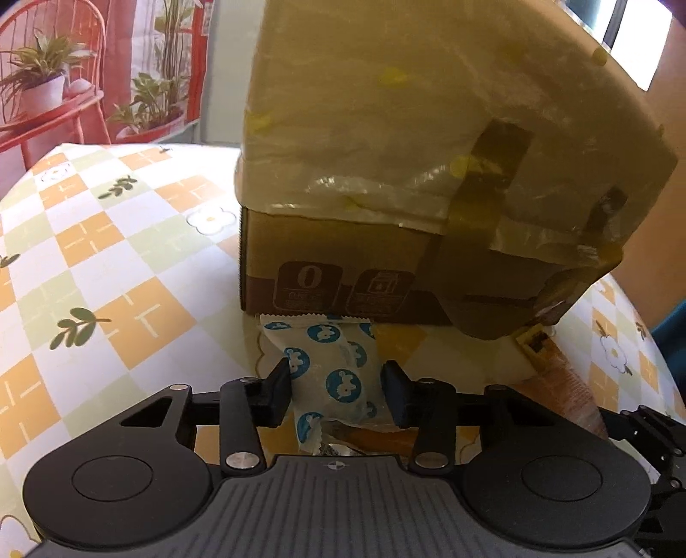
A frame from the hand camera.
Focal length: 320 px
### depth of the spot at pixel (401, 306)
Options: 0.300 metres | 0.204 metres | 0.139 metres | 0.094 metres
0.204 metres

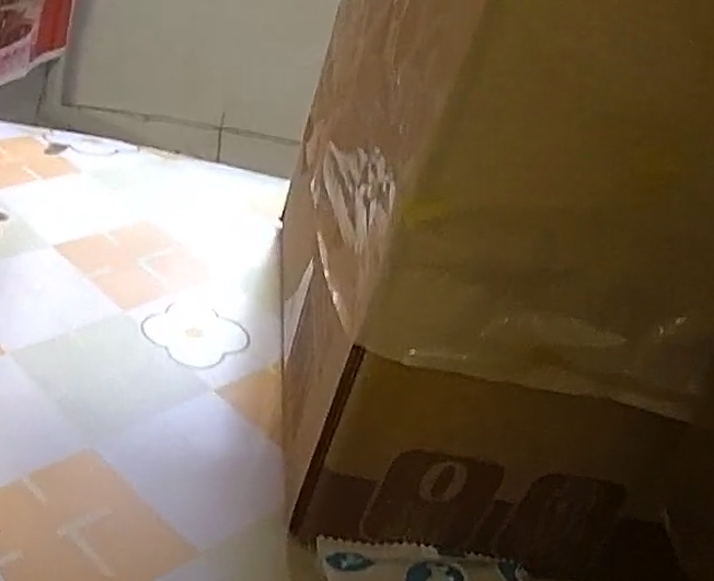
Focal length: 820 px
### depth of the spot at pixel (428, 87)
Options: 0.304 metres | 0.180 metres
0.180 metres

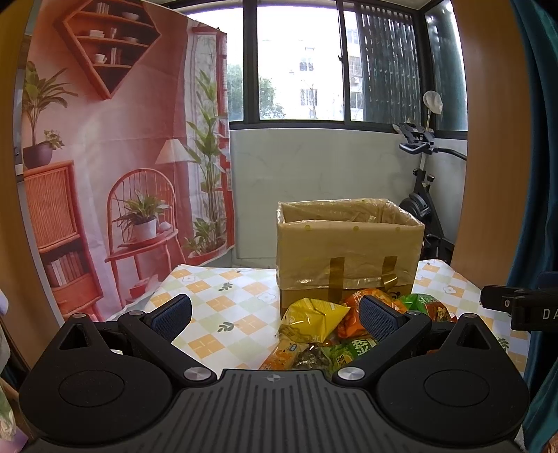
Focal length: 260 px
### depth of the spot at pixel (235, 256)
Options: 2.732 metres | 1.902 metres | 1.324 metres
1.902 metres

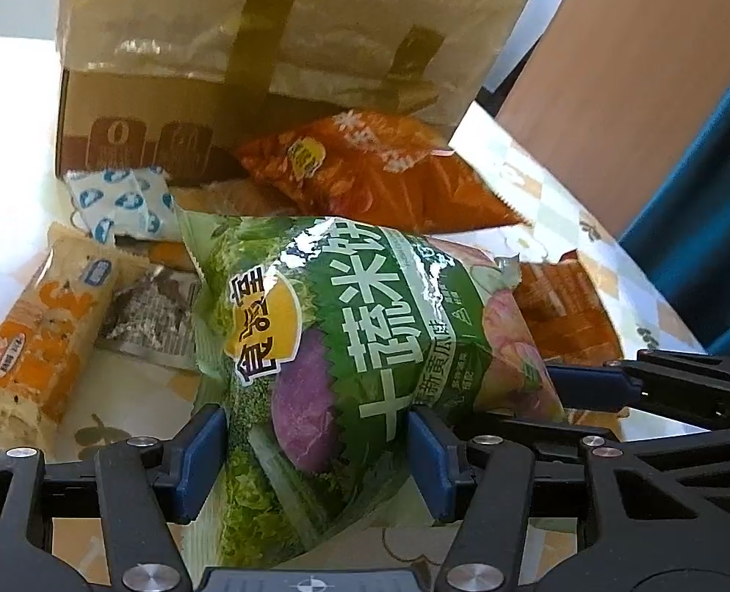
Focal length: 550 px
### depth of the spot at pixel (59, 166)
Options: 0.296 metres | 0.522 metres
0.296 metres

